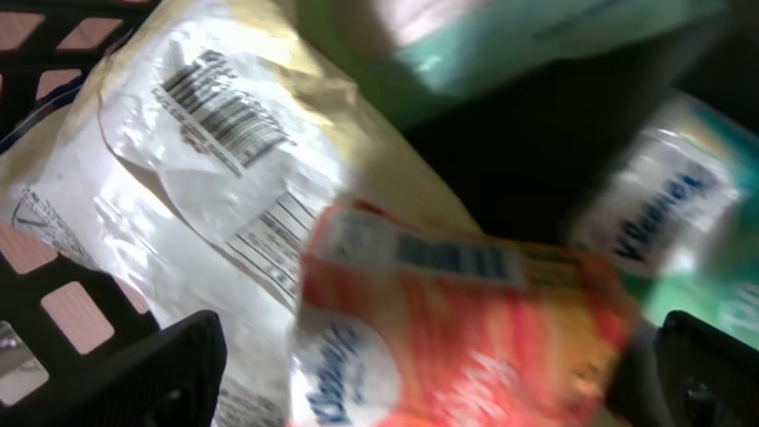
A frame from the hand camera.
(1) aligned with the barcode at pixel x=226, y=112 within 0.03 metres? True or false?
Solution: False
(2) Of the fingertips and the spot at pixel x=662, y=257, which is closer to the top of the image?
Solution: The spot at pixel x=662, y=257
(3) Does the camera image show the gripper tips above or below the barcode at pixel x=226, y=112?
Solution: Below
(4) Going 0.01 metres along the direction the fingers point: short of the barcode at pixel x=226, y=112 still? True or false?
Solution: True
